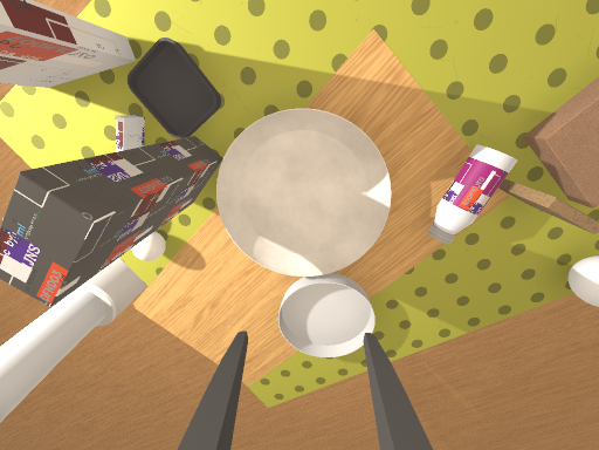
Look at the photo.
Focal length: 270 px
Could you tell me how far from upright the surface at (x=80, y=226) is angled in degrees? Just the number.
90
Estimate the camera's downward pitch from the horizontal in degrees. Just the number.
67
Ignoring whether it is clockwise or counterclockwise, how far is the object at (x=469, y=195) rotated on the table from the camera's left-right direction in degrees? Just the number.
68
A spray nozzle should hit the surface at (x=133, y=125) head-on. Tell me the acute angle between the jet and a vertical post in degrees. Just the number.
90
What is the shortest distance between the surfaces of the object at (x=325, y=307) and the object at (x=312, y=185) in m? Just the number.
0.01
